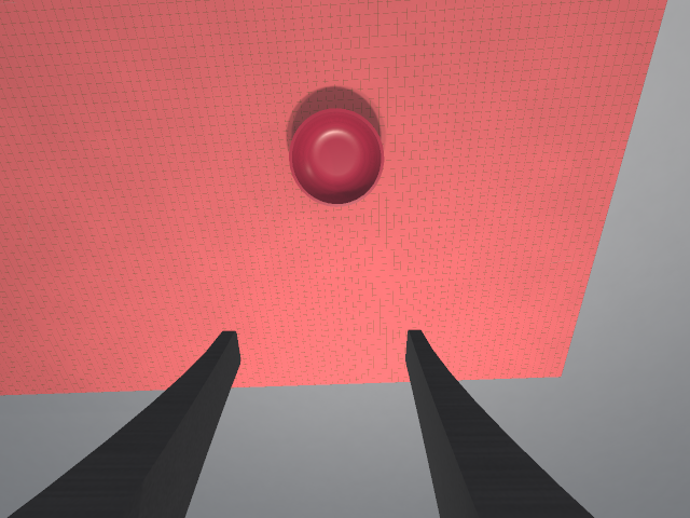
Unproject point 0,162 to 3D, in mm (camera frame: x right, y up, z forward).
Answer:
(-365, 102, 351)

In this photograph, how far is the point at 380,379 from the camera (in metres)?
0.471

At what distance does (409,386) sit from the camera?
1301 millimetres

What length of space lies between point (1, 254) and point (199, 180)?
266 mm

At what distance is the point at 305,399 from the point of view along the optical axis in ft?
4.365

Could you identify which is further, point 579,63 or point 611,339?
point 611,339

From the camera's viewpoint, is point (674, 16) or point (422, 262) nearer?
point (422, 262)

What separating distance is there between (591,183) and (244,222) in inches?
15.09

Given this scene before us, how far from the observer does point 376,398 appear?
1327 mm

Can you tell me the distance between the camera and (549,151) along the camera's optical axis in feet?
1.132

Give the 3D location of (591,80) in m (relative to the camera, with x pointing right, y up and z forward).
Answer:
(0.236, 0.171, 0.318)

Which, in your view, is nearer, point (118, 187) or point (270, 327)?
point (118, 187)

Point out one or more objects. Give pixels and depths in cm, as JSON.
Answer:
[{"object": "bowl", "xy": [336, 158], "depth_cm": 34.4}]

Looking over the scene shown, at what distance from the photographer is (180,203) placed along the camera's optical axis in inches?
14.51

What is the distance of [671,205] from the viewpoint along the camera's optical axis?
3.290ft

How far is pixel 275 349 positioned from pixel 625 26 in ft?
1.655

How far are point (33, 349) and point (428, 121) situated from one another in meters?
0.583

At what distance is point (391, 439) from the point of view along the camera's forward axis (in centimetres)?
142.3
